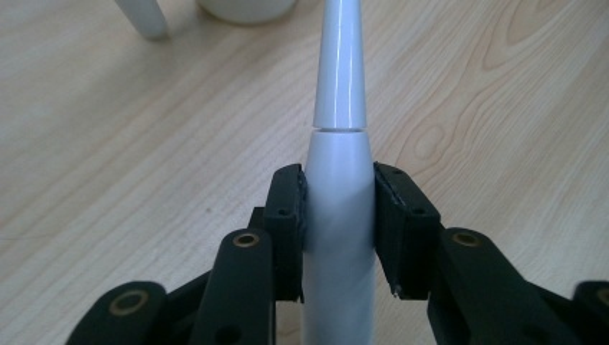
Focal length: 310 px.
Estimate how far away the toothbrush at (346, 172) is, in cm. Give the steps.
Actual span ≈ 2.1 cm
Opposite edges: (305, 172), (372, 172)
Apparent span = 372 - 305 = 67 px
Distance = focal length · actual span / apparent span = 310 · 2.1 / 67 = 9.7 cm
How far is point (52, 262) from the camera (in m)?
0.15
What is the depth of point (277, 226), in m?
0.07
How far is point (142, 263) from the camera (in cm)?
14.9
